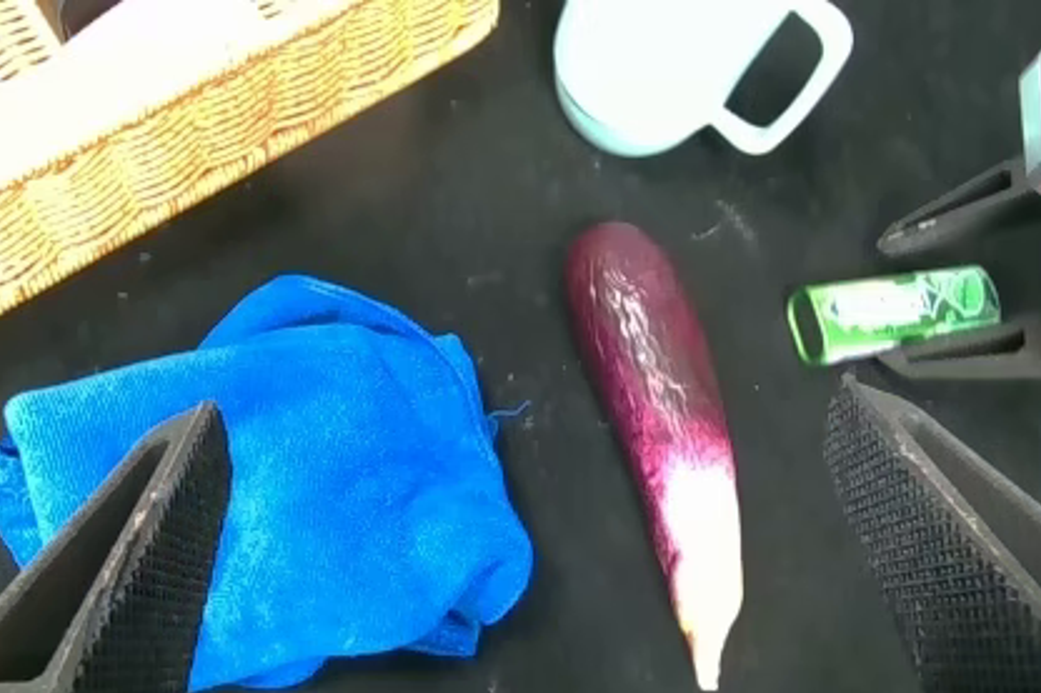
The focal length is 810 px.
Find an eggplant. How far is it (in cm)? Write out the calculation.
Position in the image: (636, 326)
Edges: (600, 225), (738, 614)
Size in pixels = sqrt((738 - 600)^2 + (614 - 225)^2) = 413 px
Physical size ≈ 15.0 cm
Distance from the camera = focal length * physical size / size in pixels = 810 * 15.0 / 413 = 29.4 cm
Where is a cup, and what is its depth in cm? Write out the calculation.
Position in the image: (654, 53)
Edges: (556, 78), (834, 78)
Size in pixels = 834 - 556 = 278 px
Physical size ≈ 10.5 cm
Distance from the camera = focal length * physical size / size in pixels = 810 * 10.5 / 278 = 30.6 cm
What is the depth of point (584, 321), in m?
0.304
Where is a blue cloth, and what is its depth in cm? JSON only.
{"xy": [374, 554], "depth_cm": 24.5}
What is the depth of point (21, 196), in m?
0.252
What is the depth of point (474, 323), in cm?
31.7
